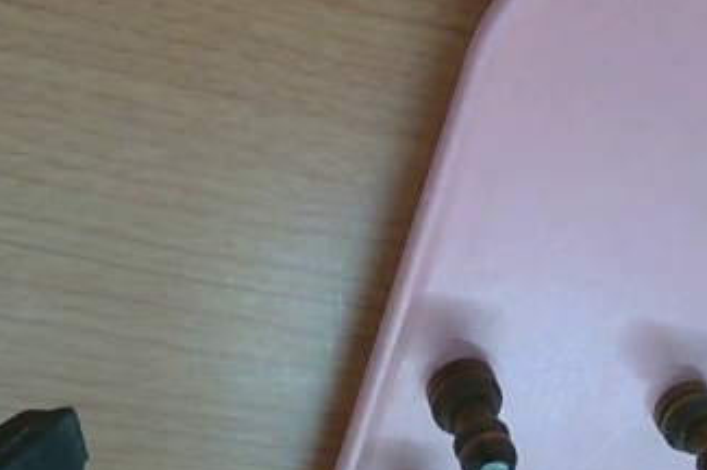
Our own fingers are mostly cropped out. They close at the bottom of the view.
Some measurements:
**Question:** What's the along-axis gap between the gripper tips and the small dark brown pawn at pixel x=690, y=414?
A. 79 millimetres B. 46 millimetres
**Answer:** A

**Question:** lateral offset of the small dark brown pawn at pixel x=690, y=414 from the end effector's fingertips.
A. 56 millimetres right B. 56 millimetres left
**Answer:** A

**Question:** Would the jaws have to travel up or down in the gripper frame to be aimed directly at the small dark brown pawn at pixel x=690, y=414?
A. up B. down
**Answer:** B

